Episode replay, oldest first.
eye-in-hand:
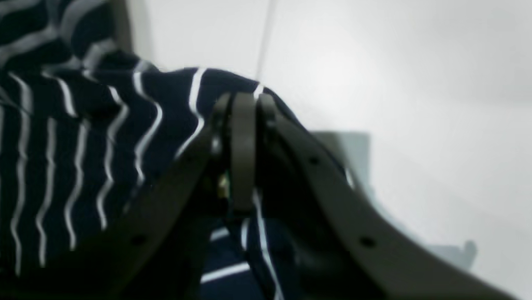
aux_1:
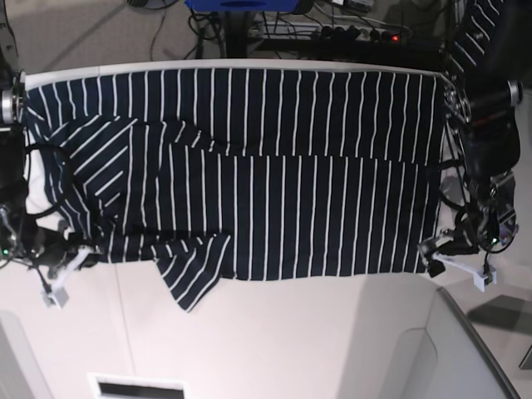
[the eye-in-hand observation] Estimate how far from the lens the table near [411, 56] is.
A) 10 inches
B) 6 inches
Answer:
B) 6 inches
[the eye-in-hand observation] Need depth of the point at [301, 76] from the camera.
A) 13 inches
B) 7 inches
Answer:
B) 7 inches
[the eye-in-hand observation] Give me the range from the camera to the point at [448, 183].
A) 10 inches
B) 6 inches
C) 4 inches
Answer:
B) 6 inches
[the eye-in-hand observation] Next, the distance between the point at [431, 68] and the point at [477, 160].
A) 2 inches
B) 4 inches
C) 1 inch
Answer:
A) 2 inches
